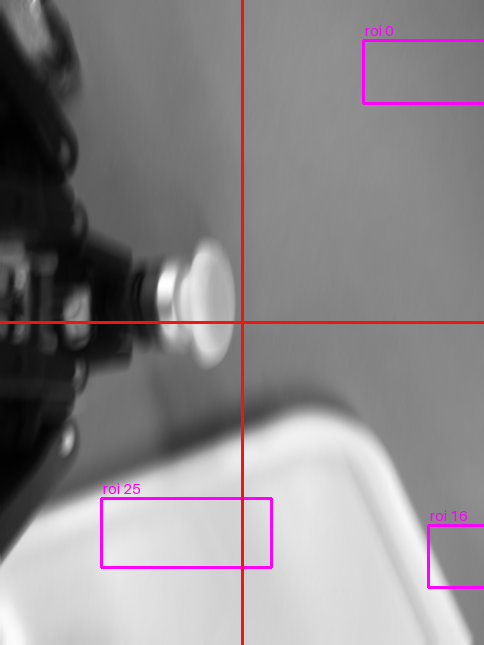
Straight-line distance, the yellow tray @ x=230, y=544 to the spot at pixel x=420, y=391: 150mm.
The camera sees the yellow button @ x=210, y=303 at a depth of 131mm.
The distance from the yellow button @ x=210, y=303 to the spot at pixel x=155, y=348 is 141mm.
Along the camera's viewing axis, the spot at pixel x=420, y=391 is 217mm out.
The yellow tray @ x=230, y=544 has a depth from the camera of 245mm.
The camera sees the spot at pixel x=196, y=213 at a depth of 253mm.
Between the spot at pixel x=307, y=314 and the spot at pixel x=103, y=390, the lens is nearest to the spot at pixel x=307, y=314.
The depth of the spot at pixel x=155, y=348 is 261mm.
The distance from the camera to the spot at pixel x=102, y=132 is 272mm.
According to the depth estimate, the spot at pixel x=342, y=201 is 228mm from the camera.
